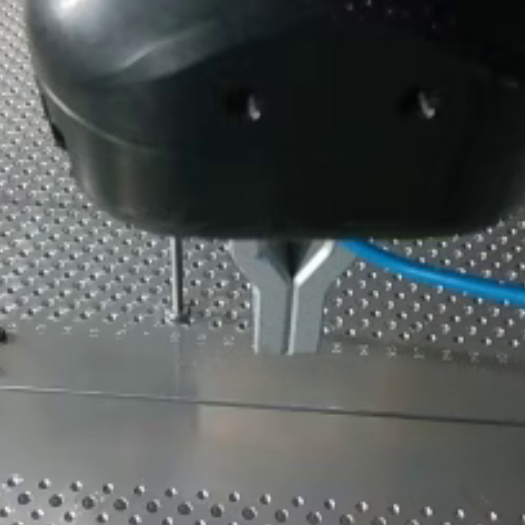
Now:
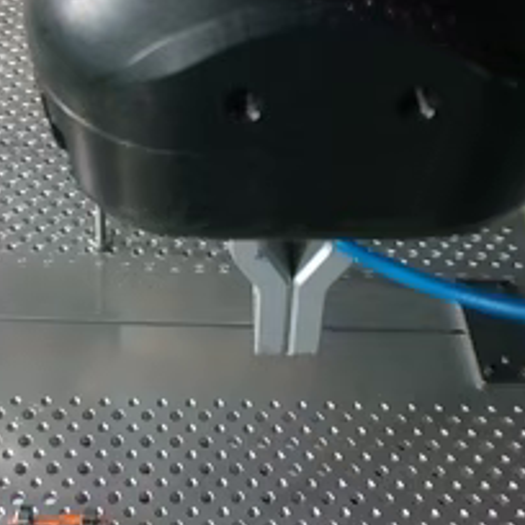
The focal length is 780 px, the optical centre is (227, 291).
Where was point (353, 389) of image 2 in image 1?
[458, 492]
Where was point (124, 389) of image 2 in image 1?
[198, 479]
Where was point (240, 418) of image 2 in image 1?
[322, 521]
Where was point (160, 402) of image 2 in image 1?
[233, 496]
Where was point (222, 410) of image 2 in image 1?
[302, 509]
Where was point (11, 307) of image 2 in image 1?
[80, 381]
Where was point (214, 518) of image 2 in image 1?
out of view
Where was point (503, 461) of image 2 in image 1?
out of view
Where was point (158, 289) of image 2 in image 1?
[237, 366]
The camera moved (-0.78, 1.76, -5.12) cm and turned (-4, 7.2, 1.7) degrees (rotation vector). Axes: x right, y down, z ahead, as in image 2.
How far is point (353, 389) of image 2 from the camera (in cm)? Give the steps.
Same point in image 1: (458, 492)
Lens distortion: small
Corrected for the turn = (458, 492) rotated by (4, -7.2, -1.7) degrees = (357, 425)
Disparity in y = 425 - 389 = 36 px
Pixels from centre = 425 - 291 = 134 px
Depth = (focal length × move down - pixels from centre × move ahead) / disparity = (780 × 1.76 - 134 × (-5.12)) / 36 = (1372.8 - (-686.08)) / 36 = 2058.88 / 36 = 57.2 cm
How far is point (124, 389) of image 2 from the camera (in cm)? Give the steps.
Same point in image 1: (198, 479)
Lens distortion: small
Corrected for the turn = (198, 479) rotated by (4, -7.2, -1.7) degrees = (105, 426)
Disparity in y = 426 - 389 = 37 px
Pixels from centre = 426 - 291 = 135 px
Depth = (focal length × move down - pixels from centre × move ahead) / disparity = (780 × 1.76 - 135 × (-5.12)) / 37 = (1372.8 - (-691.2)) / 37 = 2064 / 37 = 55.8 cm
